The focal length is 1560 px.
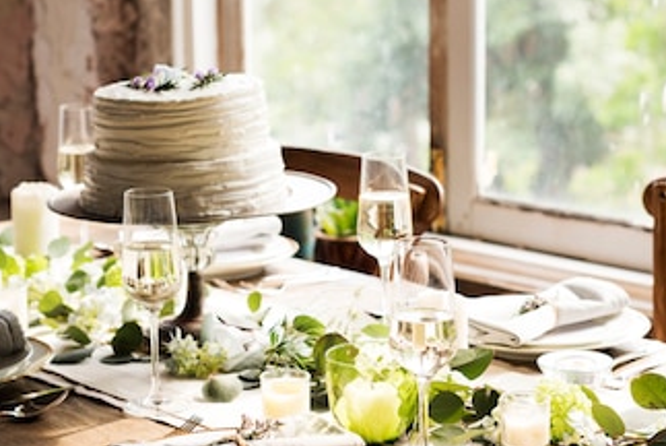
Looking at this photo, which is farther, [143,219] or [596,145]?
[596,145]

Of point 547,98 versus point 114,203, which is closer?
point 114,203

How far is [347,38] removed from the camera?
3345 mm

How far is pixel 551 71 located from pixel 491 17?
18 cm

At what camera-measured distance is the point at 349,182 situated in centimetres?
274

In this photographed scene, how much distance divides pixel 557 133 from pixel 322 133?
2.10 feet

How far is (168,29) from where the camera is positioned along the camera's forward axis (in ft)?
11.9

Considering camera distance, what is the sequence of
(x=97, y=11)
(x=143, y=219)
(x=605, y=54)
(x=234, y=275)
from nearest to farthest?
(x=143, y=219)
(x=234, y=275)
(x=605, y=54)
(x=97, y=11)

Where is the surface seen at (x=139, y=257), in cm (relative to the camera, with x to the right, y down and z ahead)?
(-20, 4, 164)

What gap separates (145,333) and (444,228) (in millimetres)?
1306

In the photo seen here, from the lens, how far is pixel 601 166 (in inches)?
114

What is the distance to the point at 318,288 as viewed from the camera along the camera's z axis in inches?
89.1

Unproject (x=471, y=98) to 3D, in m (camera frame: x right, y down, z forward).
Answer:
(0.27, -0.25, 3.09)

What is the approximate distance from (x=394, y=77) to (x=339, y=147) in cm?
22

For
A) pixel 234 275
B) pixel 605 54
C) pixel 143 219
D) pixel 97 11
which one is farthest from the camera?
pixel 97 11

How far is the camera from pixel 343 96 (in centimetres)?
337

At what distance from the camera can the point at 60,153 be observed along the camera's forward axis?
7.80 feet

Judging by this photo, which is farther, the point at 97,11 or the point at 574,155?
the point at 97,11

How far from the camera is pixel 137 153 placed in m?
1.85

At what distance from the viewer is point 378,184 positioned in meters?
1.95

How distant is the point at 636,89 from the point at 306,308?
967 millimetres

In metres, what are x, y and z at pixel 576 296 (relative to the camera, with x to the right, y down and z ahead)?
(0.31, 0.09, 1.96)

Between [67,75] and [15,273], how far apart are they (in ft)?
5.19
